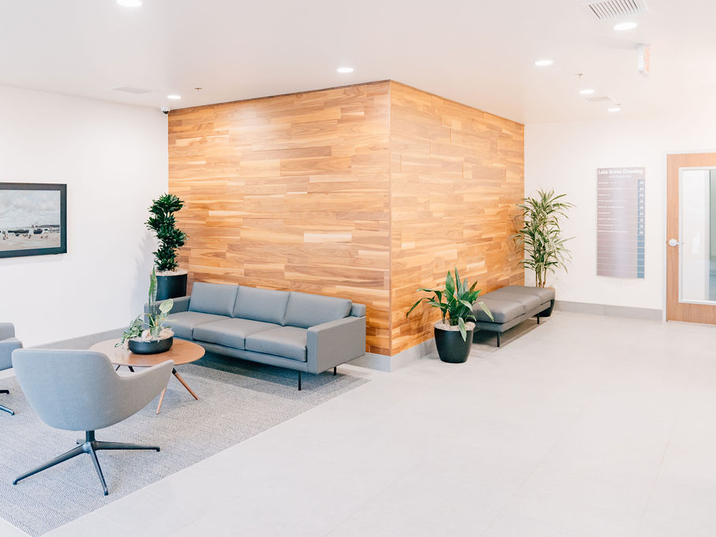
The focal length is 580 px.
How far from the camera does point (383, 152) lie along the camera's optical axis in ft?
18.6

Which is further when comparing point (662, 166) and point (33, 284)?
point (662, 166)

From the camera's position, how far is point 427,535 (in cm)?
289

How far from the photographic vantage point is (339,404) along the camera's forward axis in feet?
15.8

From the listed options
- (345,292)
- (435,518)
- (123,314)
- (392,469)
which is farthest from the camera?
(123,314)

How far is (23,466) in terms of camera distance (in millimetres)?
3652

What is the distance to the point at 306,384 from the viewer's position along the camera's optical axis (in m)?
5.34

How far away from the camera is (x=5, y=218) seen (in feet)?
19.5

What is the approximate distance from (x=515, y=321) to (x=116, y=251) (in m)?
4.91

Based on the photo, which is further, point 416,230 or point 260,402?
point 416,230

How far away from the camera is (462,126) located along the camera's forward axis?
7.03m

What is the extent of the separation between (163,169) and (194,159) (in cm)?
55

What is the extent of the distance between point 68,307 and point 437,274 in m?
4.23

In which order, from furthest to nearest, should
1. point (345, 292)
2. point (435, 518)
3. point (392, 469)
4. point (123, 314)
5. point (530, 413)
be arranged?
point (123, 314) → point (345, 292) → point (530, 413) → point (392, 469) → point (435, 518)

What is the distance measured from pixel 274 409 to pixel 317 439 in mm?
734

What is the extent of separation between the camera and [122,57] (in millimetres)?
4792

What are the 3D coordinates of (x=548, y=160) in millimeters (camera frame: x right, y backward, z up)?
(2905, -8891, 1645)

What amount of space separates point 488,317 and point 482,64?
112 inches

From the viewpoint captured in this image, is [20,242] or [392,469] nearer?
[392,469]

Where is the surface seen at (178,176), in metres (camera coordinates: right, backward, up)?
(-2.32, -7.45, 1.19)

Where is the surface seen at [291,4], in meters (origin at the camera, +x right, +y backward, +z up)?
(-0.41, -3.54, 1.62)

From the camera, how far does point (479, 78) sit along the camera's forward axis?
5.60 m

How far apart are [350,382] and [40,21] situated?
3.77 metres
